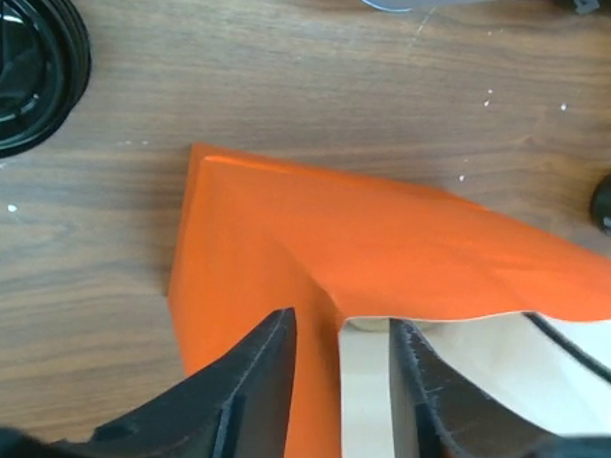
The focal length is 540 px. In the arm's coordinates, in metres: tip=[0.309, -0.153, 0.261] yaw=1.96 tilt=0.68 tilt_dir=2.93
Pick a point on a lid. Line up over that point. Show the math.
Lid: pixel (4, 43)
Going straight down, the gripper lands at: (316, 292)
Error right in the image ≈ -0.089 m
Error up in the image ≈ 0.075 m
Image right, in the arm's axes = (cos(yaw), sin(yaw)) = (cos(1.96), sin(1.96)) = (-0.379, 0.925)
Image up, in the arm's axes = (-sin(yaw), cos(yaw)) = (-0.925, -0.379)
Move = error right · image right + error up · image up = -0.089 · (-0.379, 0.925) + 0.075 · (-0.925, -0.379) = (-0.036, -0.111) m
New position = tip + move = (0.309, -0.153) + (-0.036, -0.111) = (0.273, -0.264) m
Distance to move = √((-0.036)² + (-0.111)²) = 0.117 m
Already lined up (within 0.02 m)? 0.117 ≥ 0.02, so no
